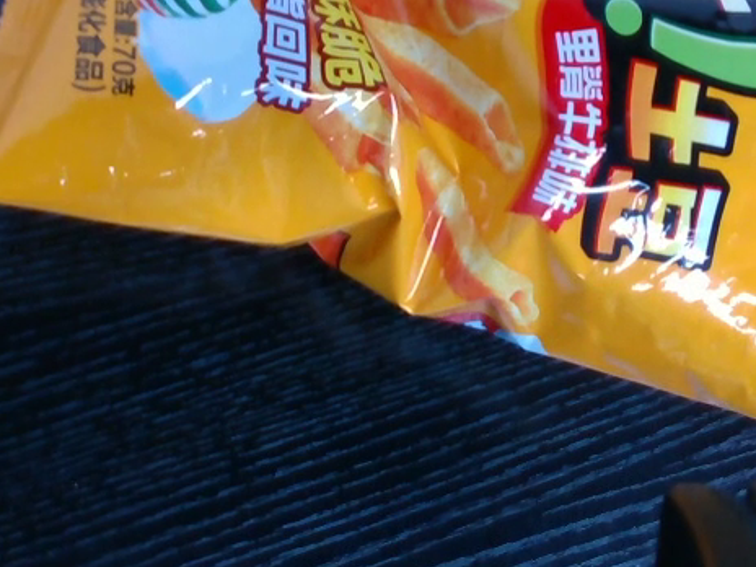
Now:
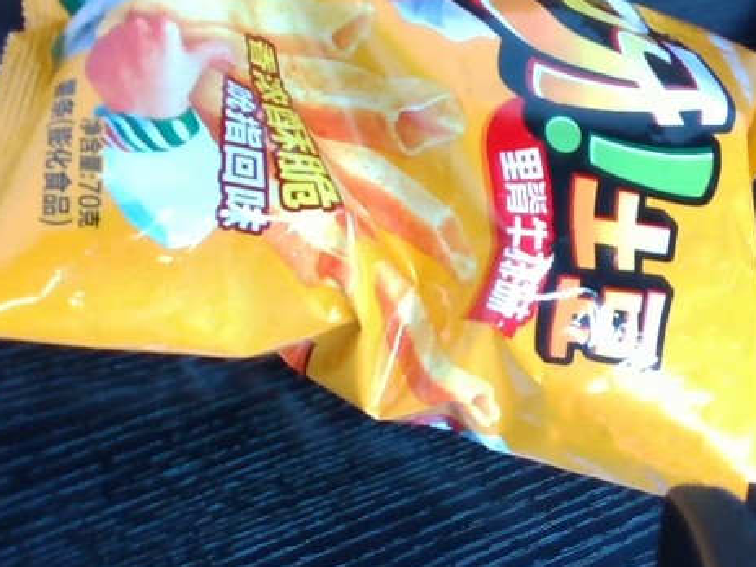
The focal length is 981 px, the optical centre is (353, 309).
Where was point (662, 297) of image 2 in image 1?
[717, 193]
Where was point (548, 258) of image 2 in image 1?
[600, 147]
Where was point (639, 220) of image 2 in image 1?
[698, 111]
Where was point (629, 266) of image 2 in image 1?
[685, 159]
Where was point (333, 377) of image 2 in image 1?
[367, 270]
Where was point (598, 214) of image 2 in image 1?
[656, 102]
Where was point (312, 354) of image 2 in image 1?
[345, 247]
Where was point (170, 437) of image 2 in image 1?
[198, 328]
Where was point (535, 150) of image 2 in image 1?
[593, 31]
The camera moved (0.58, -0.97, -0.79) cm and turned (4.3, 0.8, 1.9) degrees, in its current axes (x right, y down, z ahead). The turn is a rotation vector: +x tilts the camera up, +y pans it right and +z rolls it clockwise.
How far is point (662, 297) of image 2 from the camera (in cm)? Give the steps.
In image 1: (717, 193)
Lens distortion: small
Corrected for the turn = (717, 193) rotated by (-4.3, -0.8, -1.9) degrees = (696, 256)
Disparity in y = 256 − 297 = -41 px
Pixels from centre = 256 − 309 = -53 px
Depth = (focal length × move down − pixels from centre × move ahead) / disparity = (981 × (-0.97) − (-53) × (-0.79)) / (-41) = (-951.57 − 41.87) / (-41) = -993.44 / (-41) = 24.2 cm
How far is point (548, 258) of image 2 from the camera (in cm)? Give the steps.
In image 1: (600, 147)
Lens distortion: small
Corrected for the turn = (600, 147) rotated by (-4.3, -0.8, -1.9) degrees = (579, 215)
Disparity in y = 215 − 258 = -43 px
Pixels from centre = 215 − 309 = -94 px
Depth = (focal length × move down − pixels from centre × move ahead) / disparity = (981 × (-0.97) − (-94) × (-0.79)) / (-43) = (-951.57 − 74.26) / (-43) = -1025.83 / (-43) = 23.9 cm
